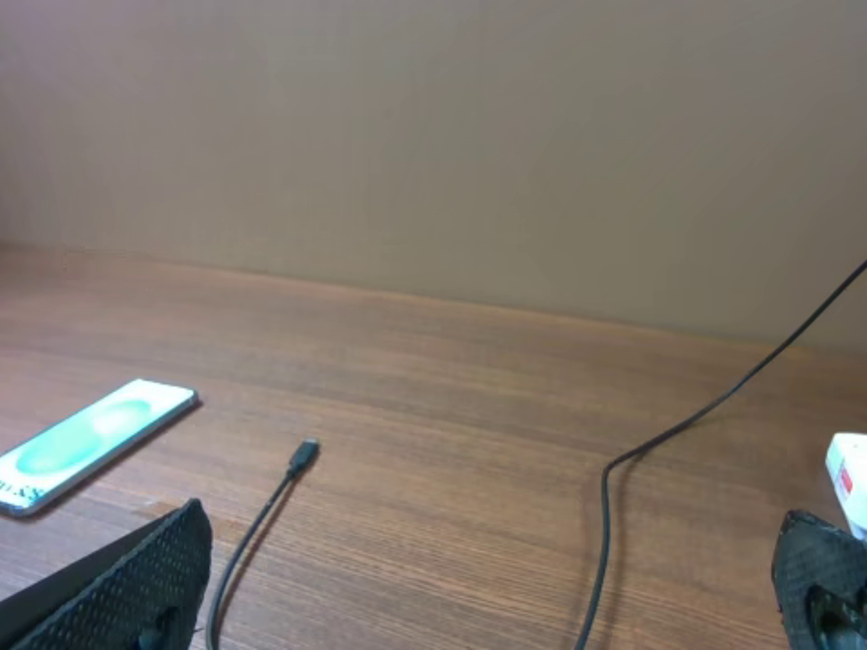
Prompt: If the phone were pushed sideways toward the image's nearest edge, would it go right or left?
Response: Left

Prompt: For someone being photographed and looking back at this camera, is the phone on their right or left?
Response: Right

